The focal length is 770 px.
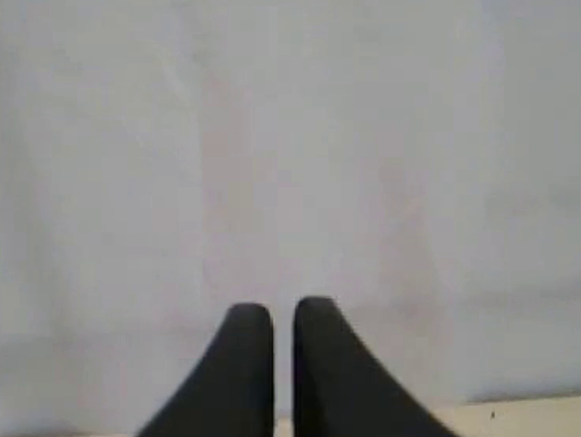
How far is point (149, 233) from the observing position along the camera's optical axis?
0.733m

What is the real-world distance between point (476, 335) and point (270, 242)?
0.220 meters

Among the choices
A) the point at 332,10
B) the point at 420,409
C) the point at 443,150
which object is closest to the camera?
the point at 420,409

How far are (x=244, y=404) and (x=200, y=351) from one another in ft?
2.320

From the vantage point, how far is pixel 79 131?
69.7 cm

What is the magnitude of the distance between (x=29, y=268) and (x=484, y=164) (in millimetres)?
442

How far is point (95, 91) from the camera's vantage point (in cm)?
68.4

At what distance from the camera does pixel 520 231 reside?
73.1cm

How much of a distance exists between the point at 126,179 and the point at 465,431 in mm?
391

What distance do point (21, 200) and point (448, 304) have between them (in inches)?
16.49

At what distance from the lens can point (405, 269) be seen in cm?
74.6

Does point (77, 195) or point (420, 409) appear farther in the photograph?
point (77, 195)

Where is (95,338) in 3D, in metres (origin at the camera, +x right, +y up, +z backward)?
(-0.196, -0.120, -0.775)

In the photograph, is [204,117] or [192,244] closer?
[204,117]

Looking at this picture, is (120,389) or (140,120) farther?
(120,389)

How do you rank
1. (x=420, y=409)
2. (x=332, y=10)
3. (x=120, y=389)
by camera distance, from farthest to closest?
(x=120, y=389)
(x=332, y=10)
(x=420, y=409)

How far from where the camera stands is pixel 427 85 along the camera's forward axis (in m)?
0.682

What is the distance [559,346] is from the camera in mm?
773

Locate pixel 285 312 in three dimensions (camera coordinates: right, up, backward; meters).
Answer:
(-0.006, -0.091, -0.761)

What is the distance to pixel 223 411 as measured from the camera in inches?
3.30

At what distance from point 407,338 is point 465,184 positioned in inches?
6.50

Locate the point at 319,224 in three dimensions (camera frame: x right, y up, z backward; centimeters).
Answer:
(2.7, -0.5, -72.9)

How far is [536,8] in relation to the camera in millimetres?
660
